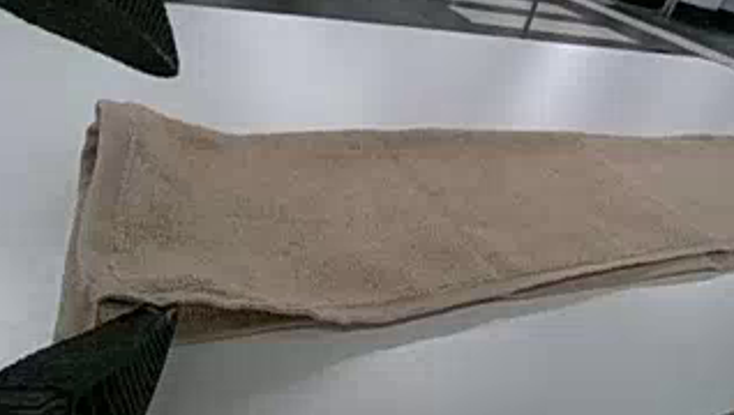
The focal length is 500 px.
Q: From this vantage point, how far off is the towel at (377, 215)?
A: It's roughly 30.6 cm from the lens.
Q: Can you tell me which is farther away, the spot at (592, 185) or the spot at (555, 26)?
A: That would be the spot at (555, 26).
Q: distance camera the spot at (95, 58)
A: 41.4 cm from the camera.
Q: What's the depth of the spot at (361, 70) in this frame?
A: Approximately 52.0 cm.
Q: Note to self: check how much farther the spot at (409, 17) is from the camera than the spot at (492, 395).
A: Just about 409.5 cm.
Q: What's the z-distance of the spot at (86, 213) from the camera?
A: Depth: 24.8 cm.
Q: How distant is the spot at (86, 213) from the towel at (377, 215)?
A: Roughly 15.7 cm.
